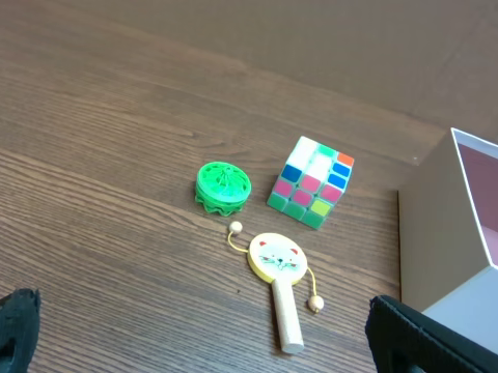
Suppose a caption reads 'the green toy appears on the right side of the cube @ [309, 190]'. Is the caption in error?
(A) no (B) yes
(B)
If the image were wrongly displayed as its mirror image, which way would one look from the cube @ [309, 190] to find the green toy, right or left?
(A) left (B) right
(B)
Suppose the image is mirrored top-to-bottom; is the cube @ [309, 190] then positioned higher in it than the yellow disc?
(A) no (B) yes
(A)
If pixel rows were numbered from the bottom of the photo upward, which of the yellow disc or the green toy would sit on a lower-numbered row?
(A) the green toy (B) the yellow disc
(B)
